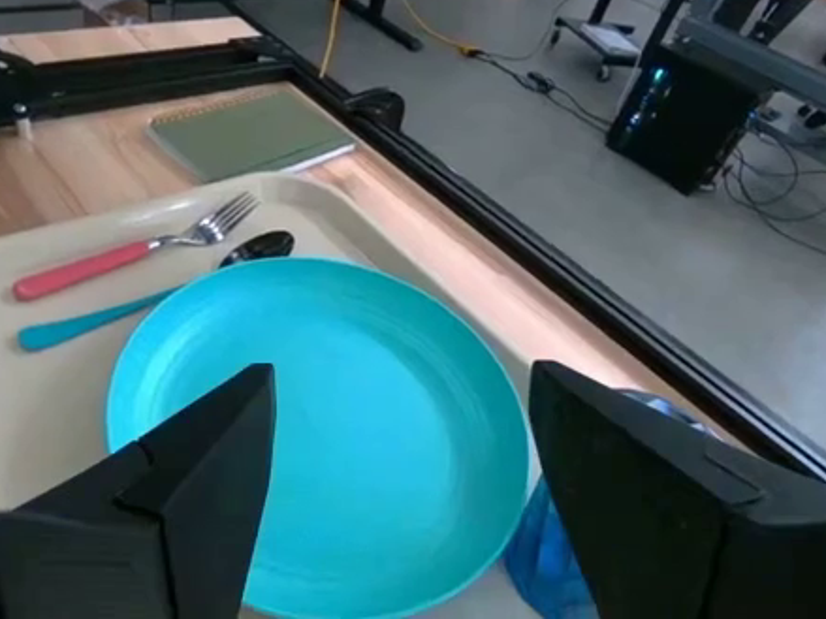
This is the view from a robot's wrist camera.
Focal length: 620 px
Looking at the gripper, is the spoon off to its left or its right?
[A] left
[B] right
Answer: A
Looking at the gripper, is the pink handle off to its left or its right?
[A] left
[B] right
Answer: A
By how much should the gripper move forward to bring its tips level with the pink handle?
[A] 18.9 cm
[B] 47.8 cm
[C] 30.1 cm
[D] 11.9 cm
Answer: C
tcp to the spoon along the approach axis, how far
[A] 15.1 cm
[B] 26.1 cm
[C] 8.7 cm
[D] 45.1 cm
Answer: B
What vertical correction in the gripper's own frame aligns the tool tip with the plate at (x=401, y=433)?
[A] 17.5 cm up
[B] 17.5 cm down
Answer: B
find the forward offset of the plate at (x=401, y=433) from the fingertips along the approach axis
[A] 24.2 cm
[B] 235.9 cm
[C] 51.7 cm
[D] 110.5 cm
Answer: A
